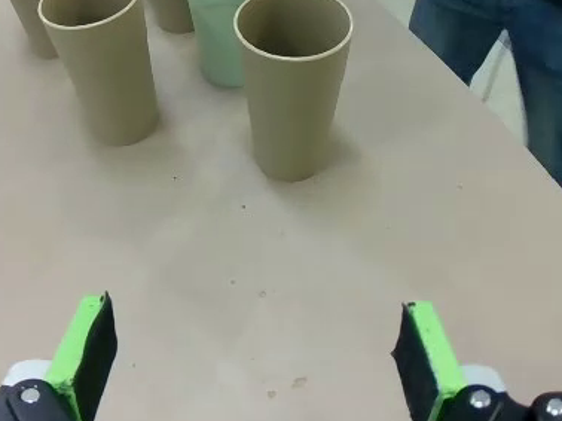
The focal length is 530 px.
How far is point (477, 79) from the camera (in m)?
1.78
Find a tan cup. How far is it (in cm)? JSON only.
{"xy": [97, 66], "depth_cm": 43.2}
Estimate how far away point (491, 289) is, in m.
0.40
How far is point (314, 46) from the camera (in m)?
0.44
